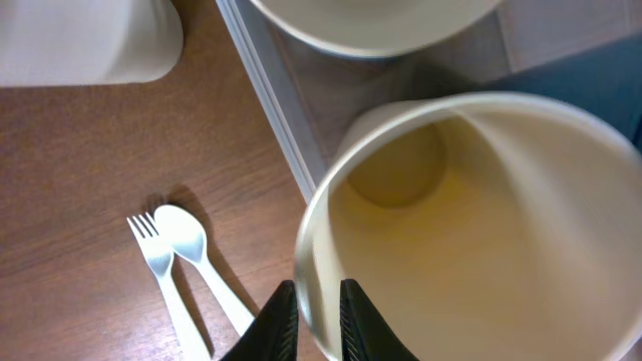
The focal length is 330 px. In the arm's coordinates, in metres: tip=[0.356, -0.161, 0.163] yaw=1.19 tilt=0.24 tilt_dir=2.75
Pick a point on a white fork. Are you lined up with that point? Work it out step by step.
White fork: pixel (154, 247)
Going straight down, the gripper lands at: (321, 177)
Gap right in the picture ≈ -0.140 m
Gap up in the picture ≈ -0.060 m
Picture right, in the arm's axes = (cos(yaw), sin(yaw)) = (cos(1.19), sin(1.19)) = (0.372, 0.928)
Picture up, in the arm's axes = (-sin(yaw), cos(yaw)) = (-0.928, 0.372)
Move = gap right * picture right + gap up * picture up = -0.140 * (0.372, 0.928) + (-0.060) * (-0.928, 0.372) = (0.004, -0.152) m
Target = tip + move = (0.356, -0.161) + (0.004, -0.152) = (0.360, -0.313) m
Length of the move = sqrt(0.004^2 + (-0.152)^2) = 0.152 m
Lined up (within 0.02 m)? 0.152 >= 0.02, so no
